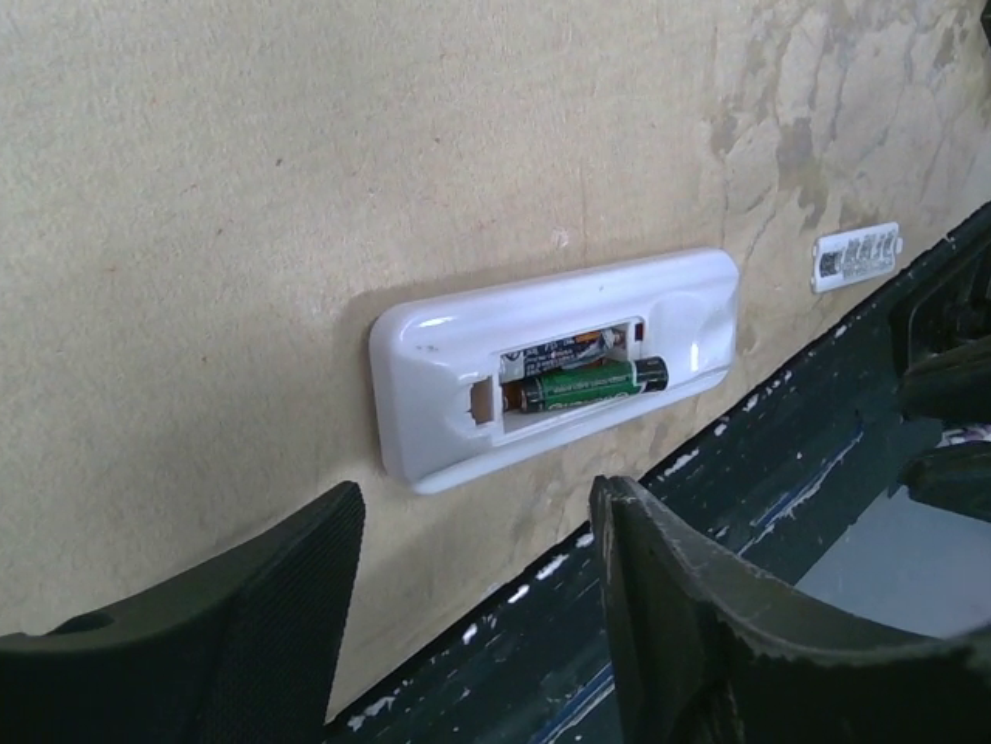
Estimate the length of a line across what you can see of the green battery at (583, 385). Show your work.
Physical size ≈ 4.3 cm
Edges: (520, 395), (666, 373)
Size in the image = √((666 − 520)² + (395 − 373)²) = 148 px
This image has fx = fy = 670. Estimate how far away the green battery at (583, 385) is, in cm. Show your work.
Depth = focal length × physical size / size in the image = 670 × 4.3 / 148 = 19.5 cm
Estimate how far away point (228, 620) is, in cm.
7.5
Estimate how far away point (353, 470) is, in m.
0.172
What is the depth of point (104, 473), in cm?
13.7
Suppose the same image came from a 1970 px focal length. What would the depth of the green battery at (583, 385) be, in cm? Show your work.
Depth = focal length × physical size / size in the image = 1970 × 4.3 / 148 = 57.2 cm
